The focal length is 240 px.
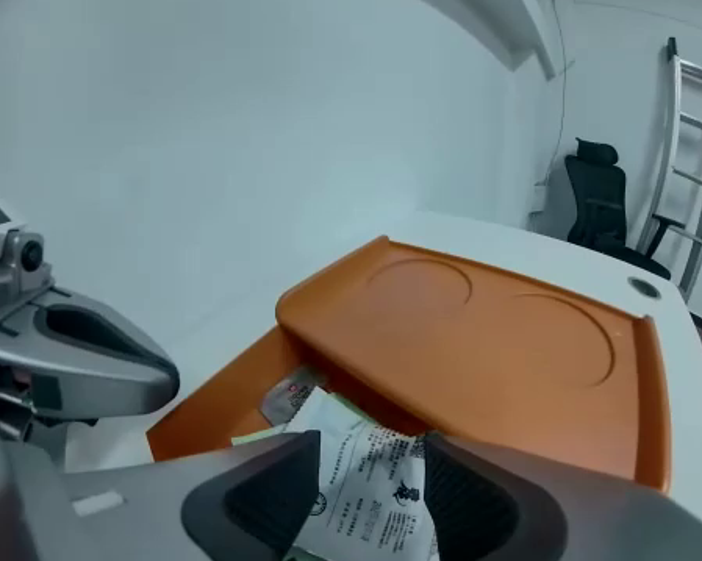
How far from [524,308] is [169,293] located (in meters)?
0.380

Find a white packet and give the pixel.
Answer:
[372, 455]

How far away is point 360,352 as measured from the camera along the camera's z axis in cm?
13.0

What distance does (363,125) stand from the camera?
1.368 ft

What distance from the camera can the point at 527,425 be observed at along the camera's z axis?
2.92 inches

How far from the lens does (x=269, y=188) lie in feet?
1.099

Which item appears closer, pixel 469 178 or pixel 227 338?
pixel 227 338

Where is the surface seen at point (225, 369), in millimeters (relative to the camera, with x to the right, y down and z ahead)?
(-89, 60, 148)

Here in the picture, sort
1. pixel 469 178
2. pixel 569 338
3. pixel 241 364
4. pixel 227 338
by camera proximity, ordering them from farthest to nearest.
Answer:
pixel 469 178, pixel 227 338, pixel 241 364, pixel 569 338

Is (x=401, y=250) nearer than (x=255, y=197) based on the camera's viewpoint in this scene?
Yes

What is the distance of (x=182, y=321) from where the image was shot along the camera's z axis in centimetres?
28.9

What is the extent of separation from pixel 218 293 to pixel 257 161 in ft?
0.628

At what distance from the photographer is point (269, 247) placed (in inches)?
14.19

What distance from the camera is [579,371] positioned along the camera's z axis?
0.088 meters

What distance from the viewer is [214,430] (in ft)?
0.477

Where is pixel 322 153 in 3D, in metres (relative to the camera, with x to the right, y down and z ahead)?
(-0.048, -0.211, 0.379)

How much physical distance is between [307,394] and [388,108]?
1.757ft

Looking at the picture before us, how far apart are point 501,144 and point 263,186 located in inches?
47.68
